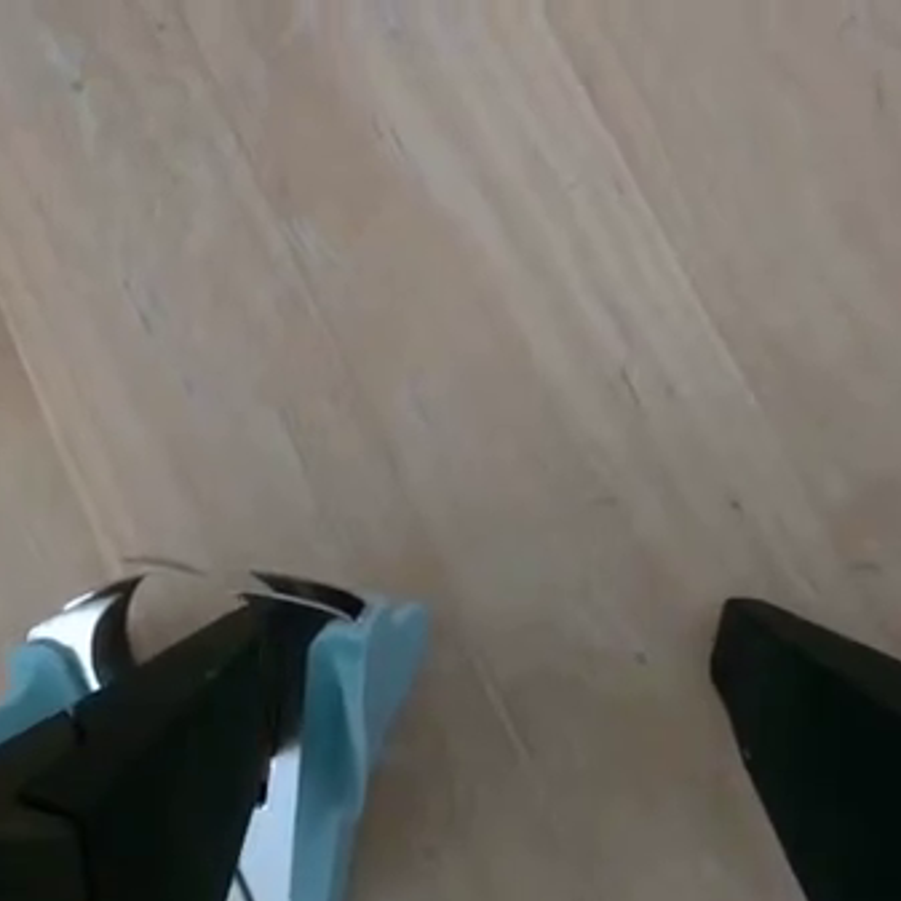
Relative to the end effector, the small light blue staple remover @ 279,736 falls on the left.
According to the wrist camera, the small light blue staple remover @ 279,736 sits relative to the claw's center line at 0.8 cm down.
